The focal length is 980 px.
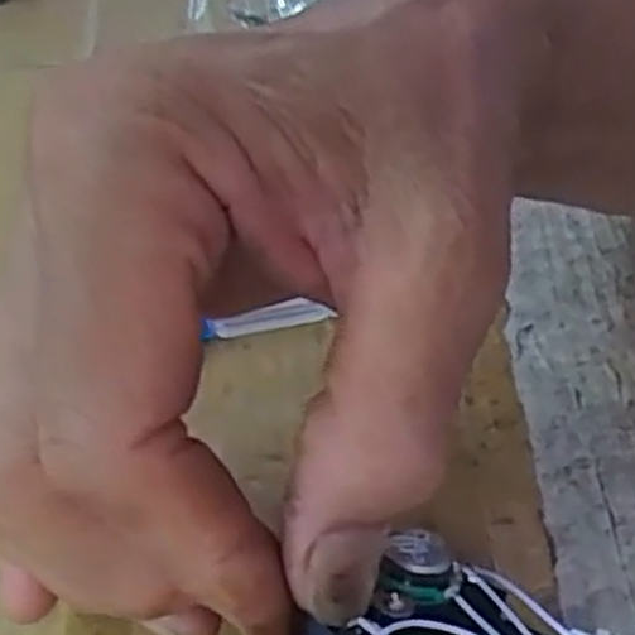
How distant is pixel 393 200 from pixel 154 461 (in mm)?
54

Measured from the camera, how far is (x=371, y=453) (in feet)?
0.480

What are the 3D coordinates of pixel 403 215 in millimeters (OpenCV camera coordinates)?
(14, -16, 154)

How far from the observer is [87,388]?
5.50 inches

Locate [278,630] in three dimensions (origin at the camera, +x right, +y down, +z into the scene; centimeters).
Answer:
(-0.6, 4.9, 15.1)

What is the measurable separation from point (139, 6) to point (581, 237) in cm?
22.0

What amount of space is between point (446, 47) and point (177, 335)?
69 millimetres

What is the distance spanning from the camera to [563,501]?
22.9cm

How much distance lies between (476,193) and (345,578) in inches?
2.55

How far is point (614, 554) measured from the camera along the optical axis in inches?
8.54

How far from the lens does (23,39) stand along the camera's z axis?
0.408 meters

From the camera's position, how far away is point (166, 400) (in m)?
0.143

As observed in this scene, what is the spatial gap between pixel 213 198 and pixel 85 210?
0.018 meters

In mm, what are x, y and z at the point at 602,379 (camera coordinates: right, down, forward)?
(76, 17, 257)

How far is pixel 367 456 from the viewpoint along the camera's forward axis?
146 millimetres

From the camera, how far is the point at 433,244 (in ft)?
0.496

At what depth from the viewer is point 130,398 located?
14.1 cm

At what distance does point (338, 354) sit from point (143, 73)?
0.050 m
